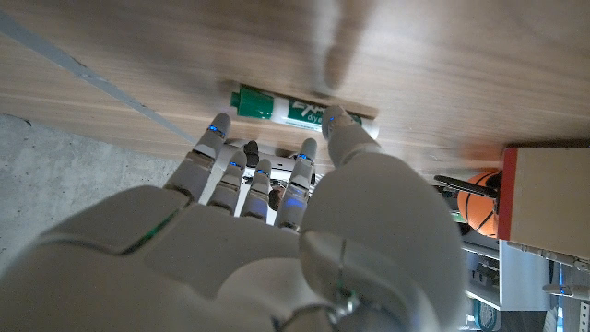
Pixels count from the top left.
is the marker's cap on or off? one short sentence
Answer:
The cap is on.
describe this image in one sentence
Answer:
A white robotic hand reaches for a dry-erase marker on a wood-grain surface, with a basketball and some shelving off to the right.
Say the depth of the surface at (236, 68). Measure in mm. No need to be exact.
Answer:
Roughly 121 mm from the viewpoint.
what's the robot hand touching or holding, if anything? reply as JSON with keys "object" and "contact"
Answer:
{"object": "marker", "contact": "touching"}
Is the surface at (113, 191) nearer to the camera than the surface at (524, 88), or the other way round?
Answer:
The surface at (524, 88) is closer to the camera.
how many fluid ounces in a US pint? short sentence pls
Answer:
There are 16 US fluid ounces in a US pint.
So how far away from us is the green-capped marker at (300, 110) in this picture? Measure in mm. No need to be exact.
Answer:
Looks like 147 mm.
